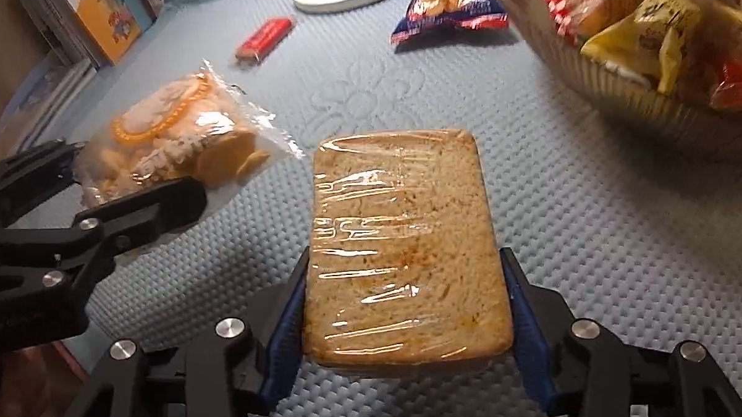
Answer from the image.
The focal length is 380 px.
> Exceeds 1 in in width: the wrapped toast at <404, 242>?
Yes.
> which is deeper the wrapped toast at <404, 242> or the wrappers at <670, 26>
The wrappers is the more distant one.
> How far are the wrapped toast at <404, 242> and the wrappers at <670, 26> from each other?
I get 143 mm.
